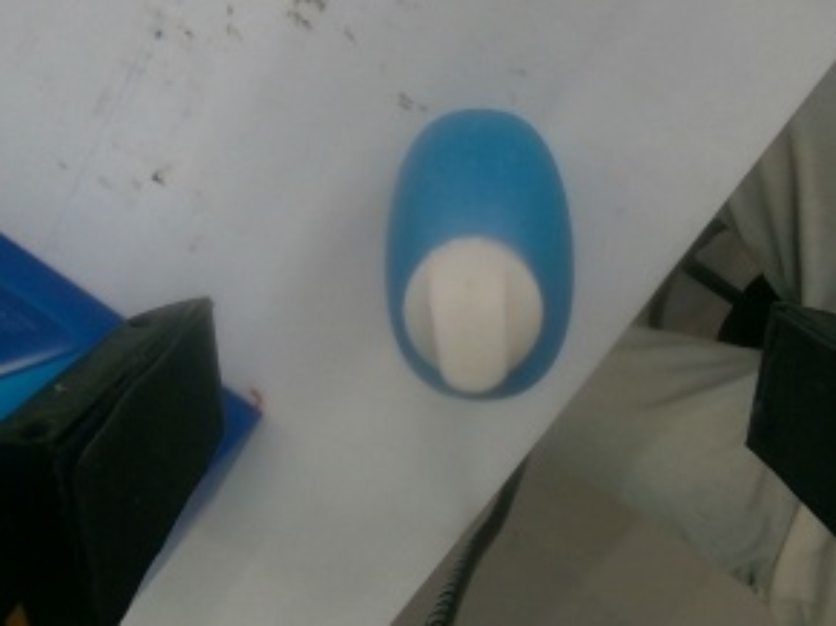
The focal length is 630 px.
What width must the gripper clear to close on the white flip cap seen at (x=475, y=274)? Probably around 3.2 centimeters.
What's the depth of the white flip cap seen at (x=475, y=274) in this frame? The white flip cap seen at (x=475, y=274) sits about 14.3 centimeters away.
